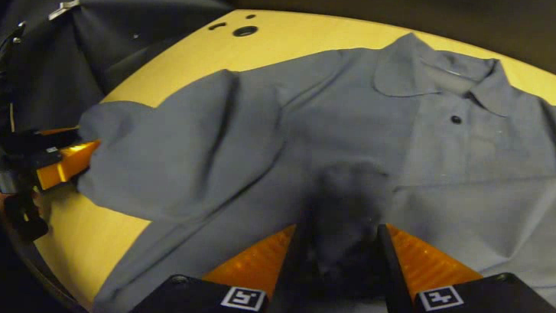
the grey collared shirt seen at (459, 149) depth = 8 in
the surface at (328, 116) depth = 10 in
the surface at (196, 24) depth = 19 in
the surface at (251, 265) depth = 4 in
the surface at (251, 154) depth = 9 in
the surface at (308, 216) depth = 7 in
